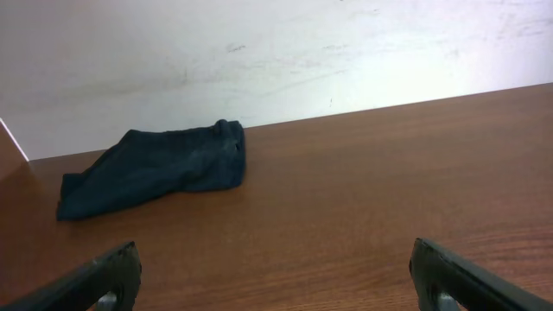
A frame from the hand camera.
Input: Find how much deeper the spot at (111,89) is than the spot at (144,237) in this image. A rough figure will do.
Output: ~0.21 metres
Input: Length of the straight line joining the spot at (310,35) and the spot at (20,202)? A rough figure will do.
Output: ~0.62 metres
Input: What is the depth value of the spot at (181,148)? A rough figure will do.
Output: ~0.51 metres
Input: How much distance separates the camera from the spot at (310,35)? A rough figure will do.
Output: ~0.55 metres
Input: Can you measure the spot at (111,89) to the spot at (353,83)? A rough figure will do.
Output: ~0.51 metres
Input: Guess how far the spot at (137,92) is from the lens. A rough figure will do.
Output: ~0.59 metres
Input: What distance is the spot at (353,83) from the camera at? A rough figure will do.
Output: ~0.60 metres
